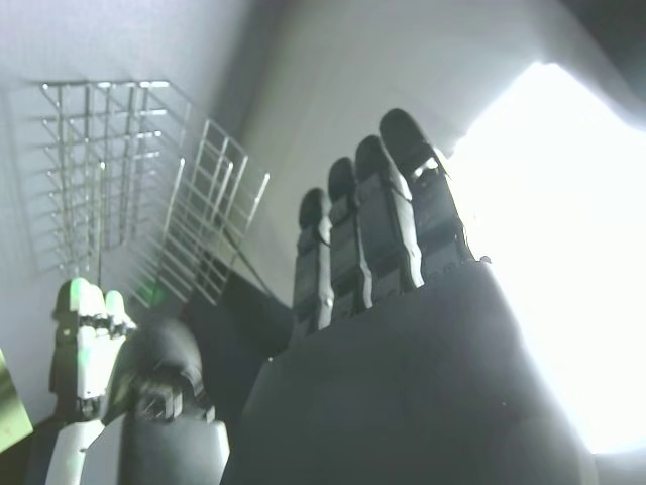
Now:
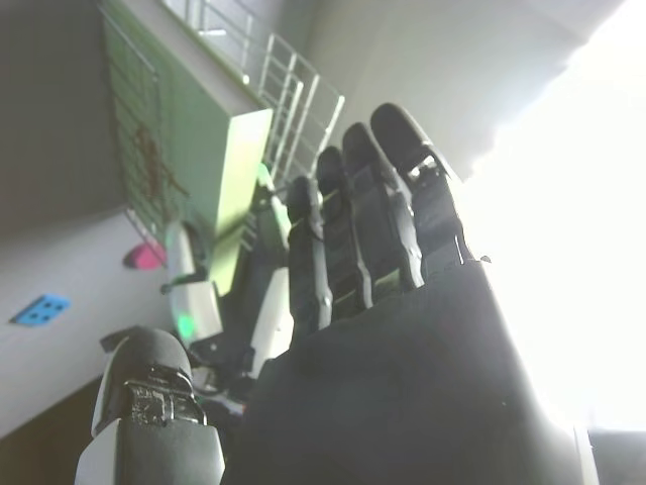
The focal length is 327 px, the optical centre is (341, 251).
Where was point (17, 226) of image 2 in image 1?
out of view
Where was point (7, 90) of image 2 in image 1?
out of view
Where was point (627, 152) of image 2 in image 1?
[503, 217]
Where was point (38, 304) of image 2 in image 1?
out of view
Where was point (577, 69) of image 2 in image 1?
[461, 153]
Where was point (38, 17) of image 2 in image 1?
out of view
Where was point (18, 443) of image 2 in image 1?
out of view
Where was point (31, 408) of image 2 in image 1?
out of view
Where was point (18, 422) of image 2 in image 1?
out of view
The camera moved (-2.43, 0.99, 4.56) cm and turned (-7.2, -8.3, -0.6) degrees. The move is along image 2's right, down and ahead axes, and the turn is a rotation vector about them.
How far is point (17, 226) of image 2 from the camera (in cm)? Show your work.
Same point in image 1: out of view, so can't triangulate
Depth: about 29.1 cm
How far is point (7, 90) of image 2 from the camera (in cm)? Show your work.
Same point in image 1: out of view, so can't triangulate
Depth: about 21.5 cm
